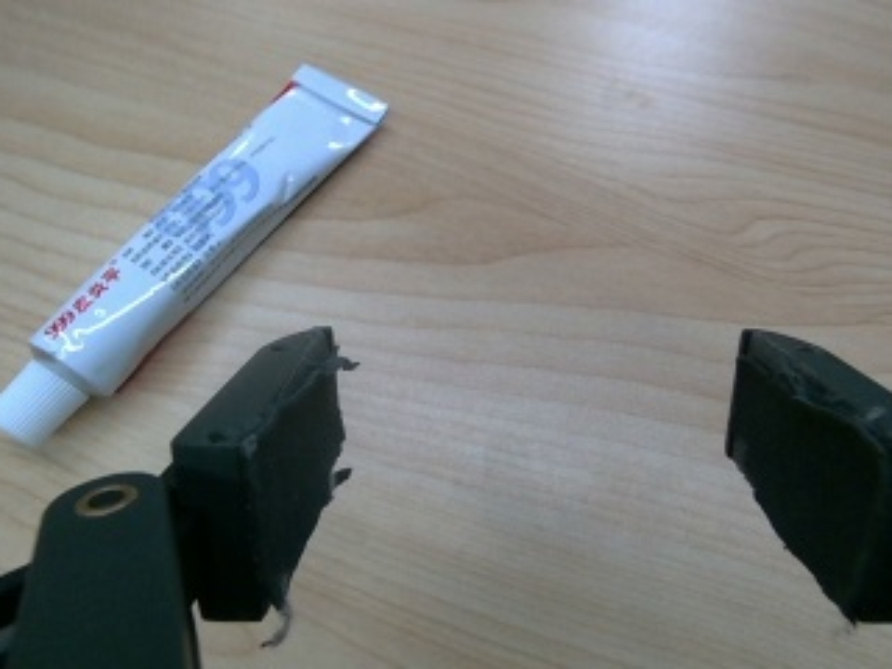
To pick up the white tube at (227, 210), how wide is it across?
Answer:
2.3 centimeters
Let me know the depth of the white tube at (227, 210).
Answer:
16.3 centimeters
